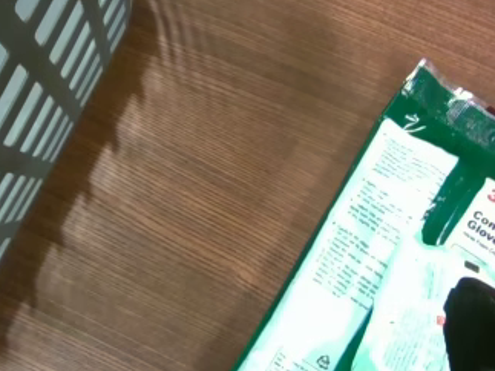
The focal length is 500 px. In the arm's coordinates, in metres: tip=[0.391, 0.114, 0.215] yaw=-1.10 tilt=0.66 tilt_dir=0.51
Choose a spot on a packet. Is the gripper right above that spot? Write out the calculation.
Packet: pixel (446, 147)
Spot straight below the gripper: (193, 261)
Gap right in the image ≈ 0.164 m
Gap up in the image ≈ 0.075 m
Image right, in the arm's axes = (cos(yaw), sin(yaw)) = (cos(-1.10), sin(-1.10)) = (0.454, -0.891)
Image up, in the arm's axes = (-sin(yaw), cos(yaw)) = (0.891, 0.454)
Move = gap right · image right + gap up · image up = 0.164 · (0.454, -0.891) + 0.075 · (0.891, 0.454) = (0.141, -0.112) m
Target = tip + move = (0.391, 0.114) + (0.141, -0.112) = (0.532, 0.002) m
Distance to move = √(0.141² + (-0.112)²) = 0.180 m
Lined up (within 0.02 m)? 0.180 ≥ 0.02, so no
